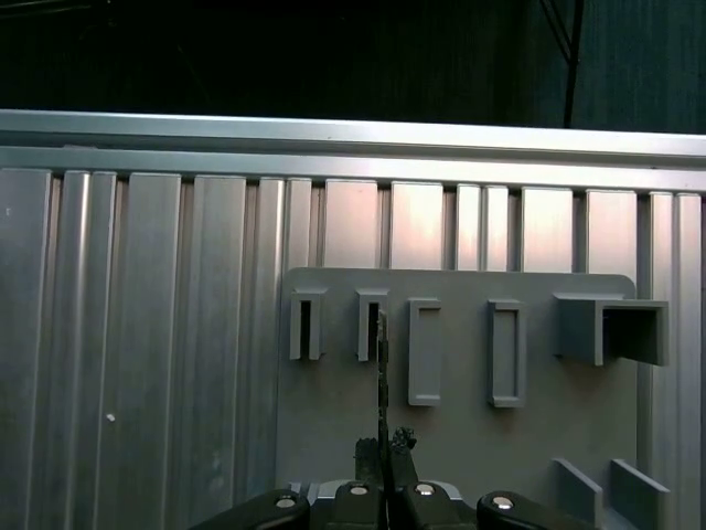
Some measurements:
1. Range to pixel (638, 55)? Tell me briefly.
Depth: 112.5 centimetres.
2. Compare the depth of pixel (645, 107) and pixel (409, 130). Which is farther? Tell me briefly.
The farther one is pixel (645, 107).
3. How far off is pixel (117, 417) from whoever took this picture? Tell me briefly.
Depth: 25.5 centimetres.
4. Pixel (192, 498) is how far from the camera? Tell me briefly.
Looks like 25.4 centimetres.
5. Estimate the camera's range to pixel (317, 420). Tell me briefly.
25.1 centimetres, roughly.
